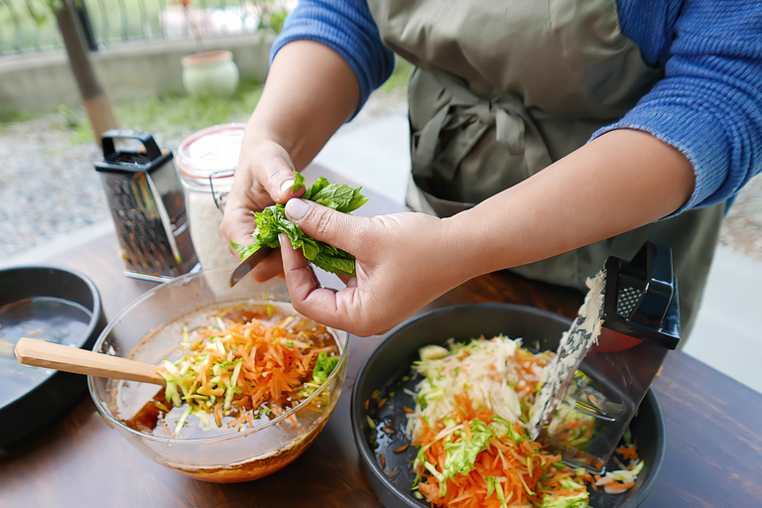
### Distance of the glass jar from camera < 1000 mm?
Yes

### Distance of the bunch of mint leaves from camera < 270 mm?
No

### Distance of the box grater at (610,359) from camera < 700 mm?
Yes

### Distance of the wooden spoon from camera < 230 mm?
No

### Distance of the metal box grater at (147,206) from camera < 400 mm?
No

